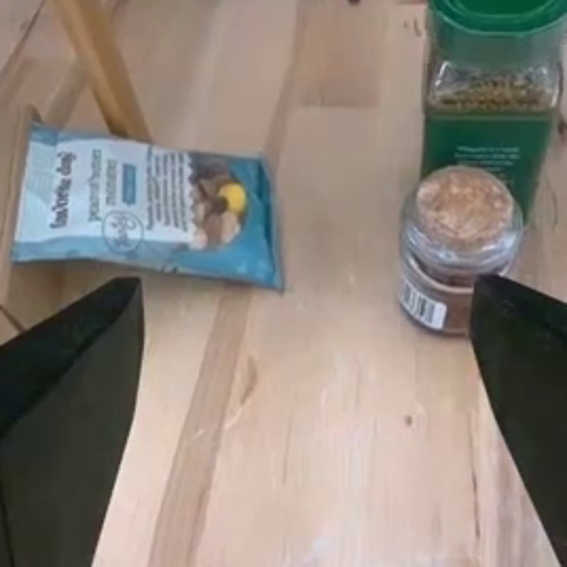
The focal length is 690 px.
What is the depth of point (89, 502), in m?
0.083
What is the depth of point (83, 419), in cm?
8.0
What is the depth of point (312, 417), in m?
0.245
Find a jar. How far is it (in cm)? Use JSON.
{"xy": [462, 210], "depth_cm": 22.0}
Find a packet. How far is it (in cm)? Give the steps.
Position in the image: (136, 204)
Edge pixels: (21, 192), (273, 219)
Size in the image = sqrt((273 - 21)^2 + (219 - 192)^2) = 253 px
Physical size: about 10.2 cm
Distance from the camera = focal length * physical size / size in the image = 690 * 10.2 / 253 = 27.8 cm
